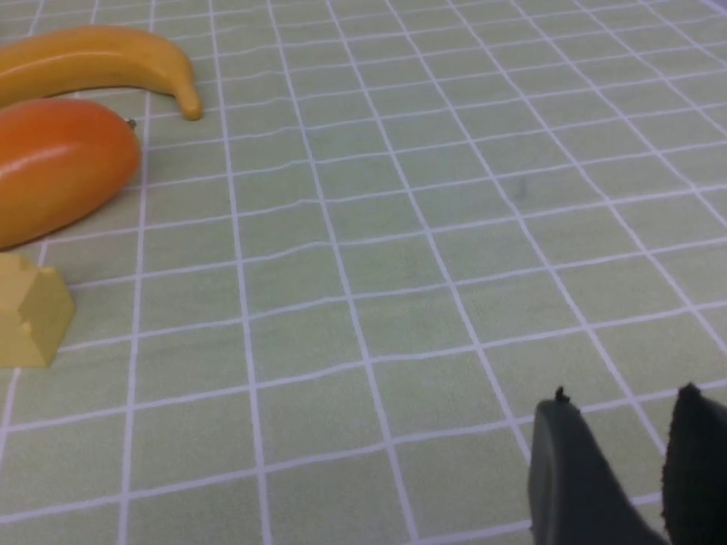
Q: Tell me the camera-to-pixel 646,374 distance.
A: 0.274 meters
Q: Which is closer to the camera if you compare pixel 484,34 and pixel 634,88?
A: pixel 634,88
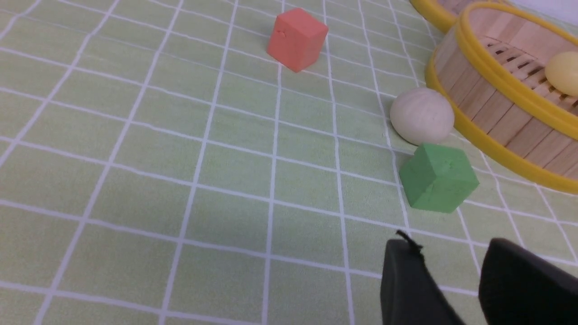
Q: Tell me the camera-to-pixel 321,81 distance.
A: 0.363 meters
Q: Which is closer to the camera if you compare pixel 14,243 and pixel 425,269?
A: pixel 425,269
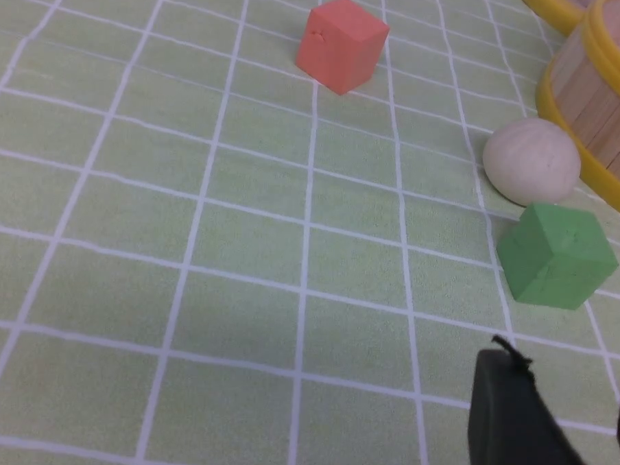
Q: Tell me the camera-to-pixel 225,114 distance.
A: 0.315 meters
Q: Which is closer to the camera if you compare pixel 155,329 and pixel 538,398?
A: pixel 538,398
